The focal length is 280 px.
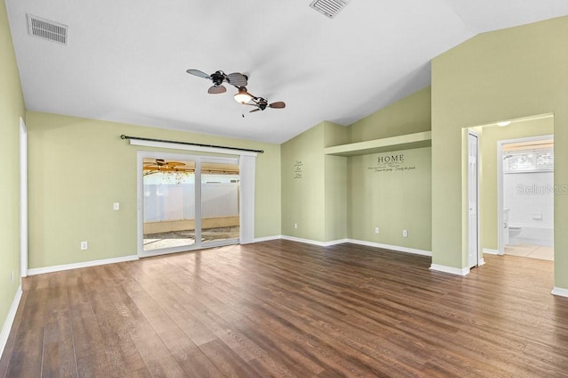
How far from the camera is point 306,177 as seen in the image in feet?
22.9

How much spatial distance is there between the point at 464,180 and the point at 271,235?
4706 millimetres

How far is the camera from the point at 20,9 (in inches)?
105

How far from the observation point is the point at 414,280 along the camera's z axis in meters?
4.04

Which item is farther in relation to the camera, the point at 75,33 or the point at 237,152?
the point at 237,152

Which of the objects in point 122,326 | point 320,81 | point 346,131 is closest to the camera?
point 122,326

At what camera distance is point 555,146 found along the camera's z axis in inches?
139

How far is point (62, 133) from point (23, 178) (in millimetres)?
937

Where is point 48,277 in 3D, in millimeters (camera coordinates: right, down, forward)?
(-3604, 1361, 4267)

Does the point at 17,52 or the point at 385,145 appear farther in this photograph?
the point at 385,145

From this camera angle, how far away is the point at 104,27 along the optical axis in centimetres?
304

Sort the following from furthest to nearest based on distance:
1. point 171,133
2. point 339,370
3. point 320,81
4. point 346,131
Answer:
point 346,131, point 171,133, point 320,81, point 339,370

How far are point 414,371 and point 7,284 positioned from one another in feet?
12.3

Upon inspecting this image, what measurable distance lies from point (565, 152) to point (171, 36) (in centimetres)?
501

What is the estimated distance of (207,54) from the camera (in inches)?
145

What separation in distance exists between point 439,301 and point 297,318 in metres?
1.73

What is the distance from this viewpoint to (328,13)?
3.30 m

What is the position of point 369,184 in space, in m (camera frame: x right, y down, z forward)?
(2.03, -0.10, 6.63)

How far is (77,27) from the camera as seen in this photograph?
298cm

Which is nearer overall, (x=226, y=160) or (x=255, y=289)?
(x=255, y=289)

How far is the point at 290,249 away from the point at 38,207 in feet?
15.0

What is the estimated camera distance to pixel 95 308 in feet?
10.4

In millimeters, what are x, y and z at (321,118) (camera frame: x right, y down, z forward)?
(845, -1619, 6358)
